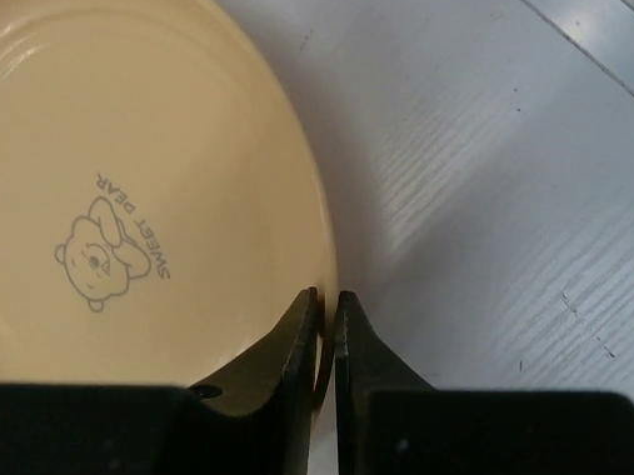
camera depth of the surface at (253, 63) (centimeters): 16
depth at the surface at (284, 276) (centimeters): 16
depth of the surface at (224, 105) (centimeters): 16
nearest to cam (the surface at (174, 190)|the surface at (0, 190)): surface at (174, 190)
